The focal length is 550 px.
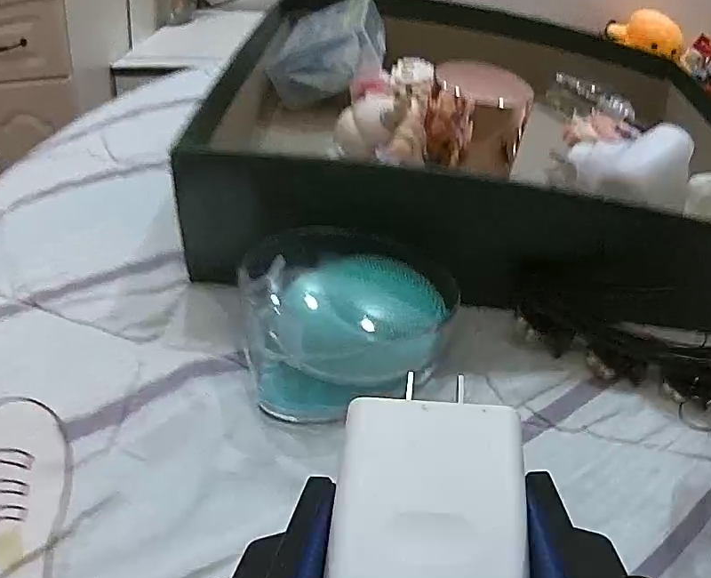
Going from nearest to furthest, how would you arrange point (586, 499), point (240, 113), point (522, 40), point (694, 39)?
point (586, 499), point (240, 113), point (522, 40), point (694, 39)

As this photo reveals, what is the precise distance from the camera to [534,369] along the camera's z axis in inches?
7.18

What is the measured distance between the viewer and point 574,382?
0.589 ft

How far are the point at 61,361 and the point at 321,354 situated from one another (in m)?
0.090

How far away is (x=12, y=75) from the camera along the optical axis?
913 mm

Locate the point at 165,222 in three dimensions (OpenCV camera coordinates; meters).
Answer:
(-0.080, -0.029, 0.221)

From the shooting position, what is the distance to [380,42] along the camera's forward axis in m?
0.310

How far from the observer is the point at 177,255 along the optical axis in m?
0.207

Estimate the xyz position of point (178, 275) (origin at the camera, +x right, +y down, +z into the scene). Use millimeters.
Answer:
(-67, -6, 199)

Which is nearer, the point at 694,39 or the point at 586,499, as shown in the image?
the point at 586,499

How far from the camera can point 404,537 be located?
0.094 meters

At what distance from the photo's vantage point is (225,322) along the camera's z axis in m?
0.185

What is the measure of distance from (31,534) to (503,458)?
127mm

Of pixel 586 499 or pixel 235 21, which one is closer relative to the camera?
pixel 586 499

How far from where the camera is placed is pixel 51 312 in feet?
0.588

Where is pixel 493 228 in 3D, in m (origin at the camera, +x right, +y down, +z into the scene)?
(0.045, -0.020, 0.175)

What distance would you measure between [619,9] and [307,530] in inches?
58.46

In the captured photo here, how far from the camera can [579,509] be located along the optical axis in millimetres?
143

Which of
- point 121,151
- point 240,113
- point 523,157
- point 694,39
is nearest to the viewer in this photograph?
point 240,113

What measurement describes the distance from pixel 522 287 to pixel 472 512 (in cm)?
11.2

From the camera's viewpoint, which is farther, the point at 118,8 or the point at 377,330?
the point at 118,8

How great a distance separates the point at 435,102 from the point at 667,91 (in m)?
0.230

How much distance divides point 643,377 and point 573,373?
30 millimetres
